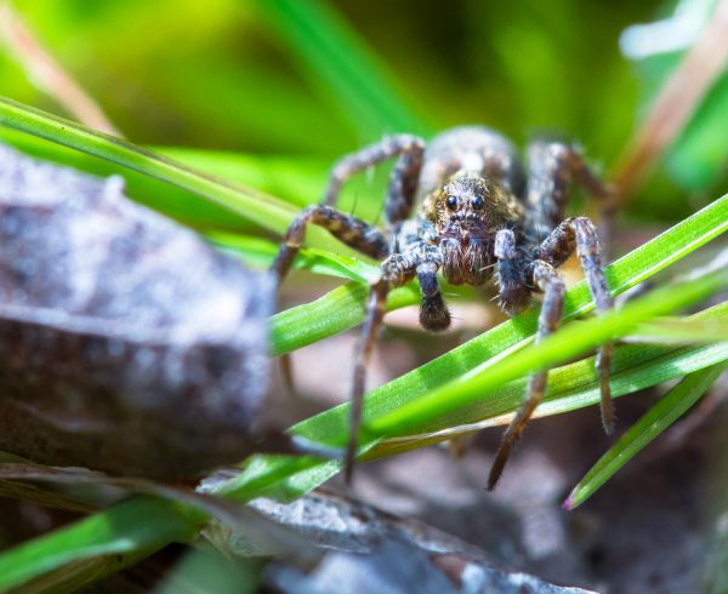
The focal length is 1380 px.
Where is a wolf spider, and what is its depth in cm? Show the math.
Position in the image: (470, 243)
Edges: (328, 192), (608, 290)
Apparent size = sqrt((608 - 328)^2 + (290 - 192)^2) = 297 px
Actual size ≈ 1.3 cm
Depth = focal length * actual size / apparent size = 1380 * 1.3 / 297 = 6.0 cm
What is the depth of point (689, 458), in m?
0.06
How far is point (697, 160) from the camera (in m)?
0.07
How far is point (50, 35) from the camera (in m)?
0.08
